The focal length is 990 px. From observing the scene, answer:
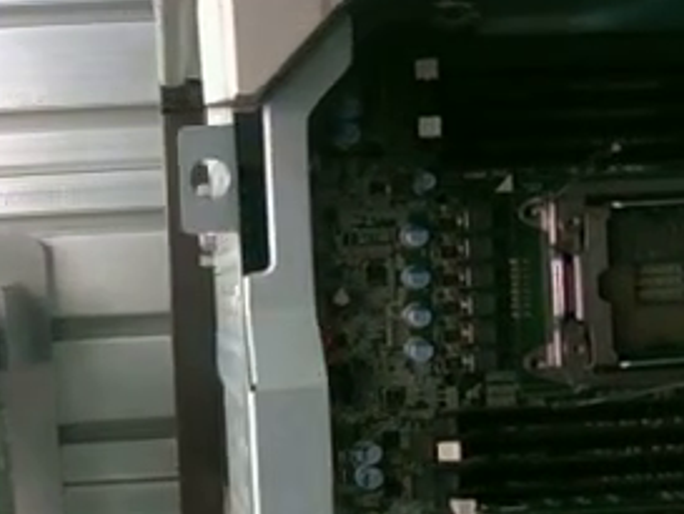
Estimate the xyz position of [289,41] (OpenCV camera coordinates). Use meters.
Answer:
(-0.012, -0.046, 0.215)

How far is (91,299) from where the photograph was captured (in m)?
0.37

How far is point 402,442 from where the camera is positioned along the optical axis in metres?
0.36

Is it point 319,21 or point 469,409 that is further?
point 469,409

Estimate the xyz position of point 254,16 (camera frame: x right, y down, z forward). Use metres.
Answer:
(-0.019, -0.051, 0.214)

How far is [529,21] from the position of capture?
365 millimetres

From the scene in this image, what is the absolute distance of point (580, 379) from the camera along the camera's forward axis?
373mm

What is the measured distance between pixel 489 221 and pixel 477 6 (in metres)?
0.08

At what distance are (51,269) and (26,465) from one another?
0.07 m

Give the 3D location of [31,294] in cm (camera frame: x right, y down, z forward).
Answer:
(-11.6, 1.4, 35.9)

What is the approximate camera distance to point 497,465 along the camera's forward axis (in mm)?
365

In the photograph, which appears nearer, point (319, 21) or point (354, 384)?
point (319, 21)

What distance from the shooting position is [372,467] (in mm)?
360

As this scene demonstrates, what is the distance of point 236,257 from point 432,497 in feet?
0.56

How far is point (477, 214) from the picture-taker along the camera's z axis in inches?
14.53

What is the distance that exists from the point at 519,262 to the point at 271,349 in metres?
0.18

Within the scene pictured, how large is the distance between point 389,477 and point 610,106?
158mm

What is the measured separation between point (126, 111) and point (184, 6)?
14.3 centimetres

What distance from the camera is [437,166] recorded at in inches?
14.53

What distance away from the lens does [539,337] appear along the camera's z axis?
14.73 inches
